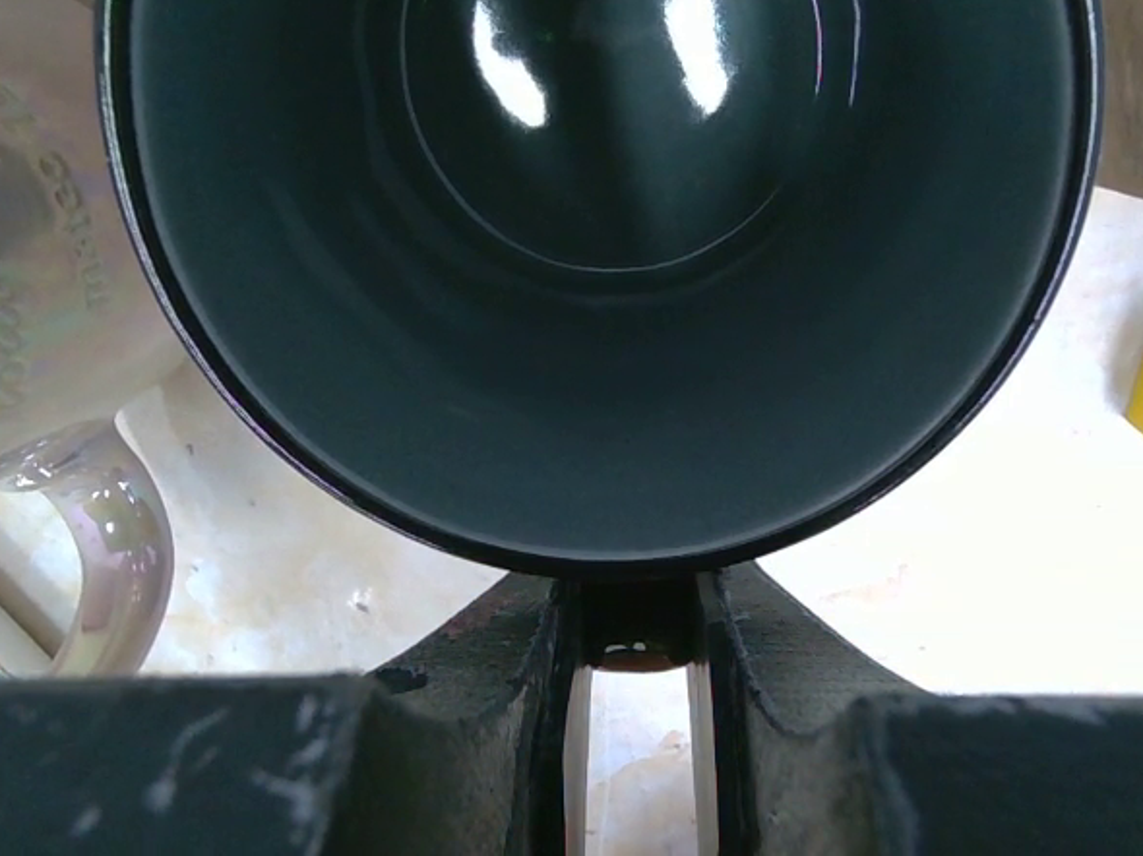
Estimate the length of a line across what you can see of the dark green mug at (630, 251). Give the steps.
Actual size ≈ 9.1 cm
Edge pixels: (140, 251), (1068, 251)
Apparent size = 1068 - 140 = 928 px
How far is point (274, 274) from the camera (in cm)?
9.4
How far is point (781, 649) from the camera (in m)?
0.081
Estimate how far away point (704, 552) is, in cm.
9.3
